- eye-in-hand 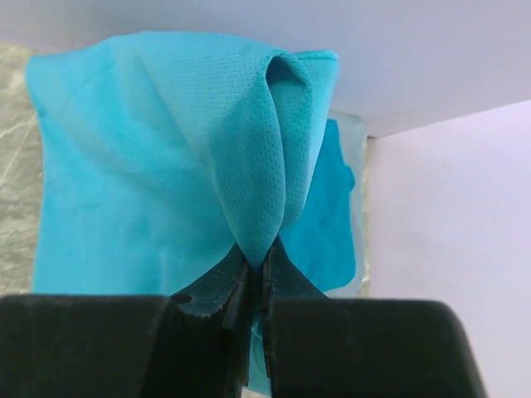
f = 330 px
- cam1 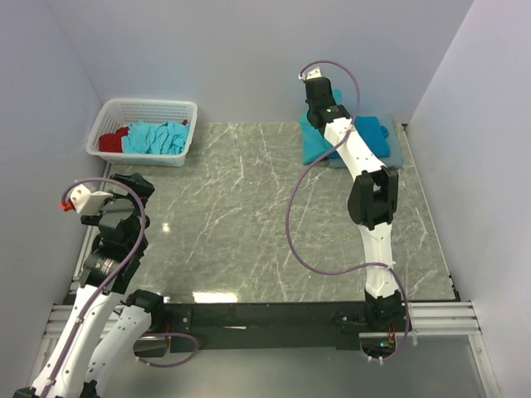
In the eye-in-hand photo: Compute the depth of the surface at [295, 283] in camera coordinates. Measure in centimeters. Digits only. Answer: 8.5
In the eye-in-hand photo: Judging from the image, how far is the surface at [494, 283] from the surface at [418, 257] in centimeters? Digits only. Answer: 9.6
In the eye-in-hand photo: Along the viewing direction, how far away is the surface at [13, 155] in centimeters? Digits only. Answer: 24.8
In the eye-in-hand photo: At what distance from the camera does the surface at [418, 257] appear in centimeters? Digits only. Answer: 45.8
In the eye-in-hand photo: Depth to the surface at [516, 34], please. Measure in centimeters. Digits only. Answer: 24.3
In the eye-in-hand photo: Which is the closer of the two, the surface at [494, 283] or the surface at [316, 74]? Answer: surface at [316, 74]
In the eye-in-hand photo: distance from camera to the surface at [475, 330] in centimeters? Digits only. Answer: 39.4
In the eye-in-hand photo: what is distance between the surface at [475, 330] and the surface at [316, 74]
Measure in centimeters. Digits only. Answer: 41.3
